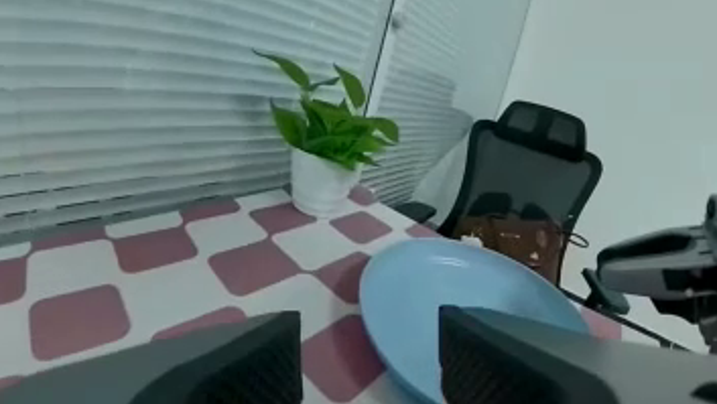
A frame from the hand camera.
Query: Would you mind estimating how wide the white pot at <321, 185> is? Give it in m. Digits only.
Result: 0.084
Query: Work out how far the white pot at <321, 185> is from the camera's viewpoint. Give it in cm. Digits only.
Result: 41.7
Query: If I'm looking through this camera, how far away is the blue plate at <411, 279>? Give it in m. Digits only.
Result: 0.336
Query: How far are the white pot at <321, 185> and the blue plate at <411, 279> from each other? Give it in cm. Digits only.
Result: 17.4
